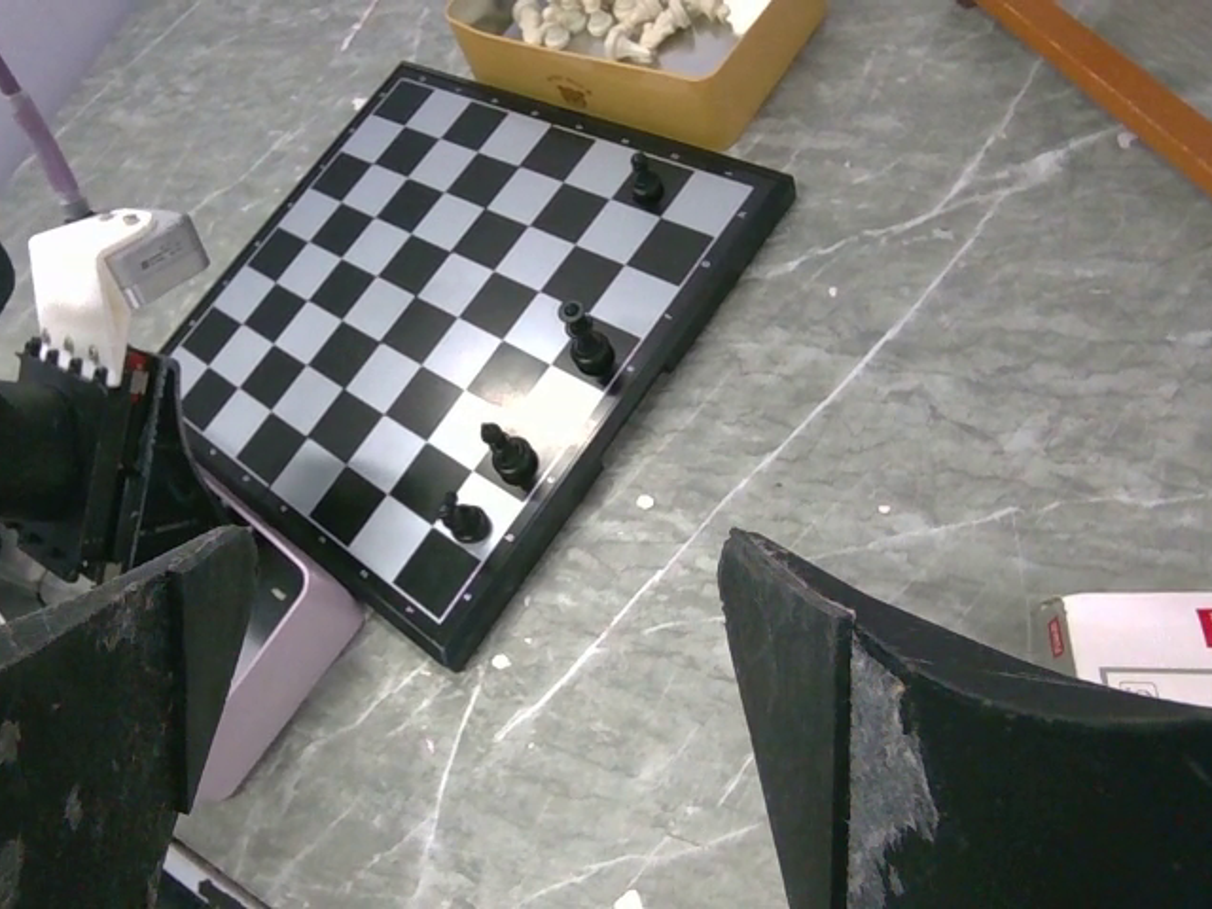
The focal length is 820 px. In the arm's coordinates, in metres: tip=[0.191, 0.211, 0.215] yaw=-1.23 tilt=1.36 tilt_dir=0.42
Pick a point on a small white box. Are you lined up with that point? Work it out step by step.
Small white box: pixel (1161, 644)
Going straight down, the gripper lands at: (686, 728)
Gap right in the picture ≈ 0.153 m
Gap up in the picture ≈ 0.010 m
Picture right, in the arm's axes = (cos(yaw), sin(yaw)) = (cos(-1.23), sin(-1.23)) = (0.334, -0.942)
Picture up, in the arm's axes = (-sin(yaw), cos(yaw)) = (0.942, 0.334)
Move = gap right × picture right + gap up × picture up = 0.153 × (0.334, -0.942) + 0.010 × (0.942, 0.334) = (0.061, -0.141) m
Target = tip + move = (0.191, 0.211) + (0.061, -0.141) = (0.252, 0.070) m
Distance to move = √(0.061² + (-0.141)²) = 0.154 m
Lined up (within 0.02 m)? 0.154 ≥ 0.02, so no
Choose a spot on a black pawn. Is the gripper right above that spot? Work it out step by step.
Black pawn: pixel (516, 463)
Going straight down, the gripper lands at: (686, 728)
Gap right in the picture ≈ -0.061 m
Gap up in the picture ≈ 0.113 m
Picture right, in the arm's axes = (cos(yaw), sin(yaw)) = (cos(-1.23), sin(-1.23)) = (0.334, -0.942)
Picture up, in the arm's axes = (-sin(yaw), cos(yaw)) = (0.942, 0.334)
Move = gap right × picture right + gap up × picture up = -0.061 × (0.334, -0.942) + 0.113 × (0.942, 0.334) = (0.086, 0.095) m
Target = tip + move = (0.191, 0.211) + (0.086, 0.095) = (0.277, 0.306) m
Distance to move = √(0.086² + 0.095²) = 0.128 m
Lined up (within 0.02 m)? 0.128 ≥ 0.02, so no
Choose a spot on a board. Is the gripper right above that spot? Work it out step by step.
Board: pixel (370, 339)
Going straight down, the gripper lands at: (686, 728)
Gap right in the picture ≈ -0.146 m
Gap up in the picture ≈ 0.204 m
Picture right, in the arm's axes = (cos(yaw), sin(yaw)) = (cos(-1.23), sin(-1.23)) = (0.334, -0.942)
Picture up, in the arm's axes = (-sin(yaw), cos(yaw)) = (0.942, 0.334)
Move = gap right × picture right + gap up × picture up = -0.146 × (0.334, -0.942) + 0.204 × (0.942, 0.334) = (0.143, 0.206) m
Target = tip + move = (0.191, 0.211) + (0.143, 0.206) = (0.334, 0.417) m
Distance to move = √(0.143² + 0.206²) = 0.251 m
Lined up (within 0.02 m)? 0.251 ≥ 0.02, so no
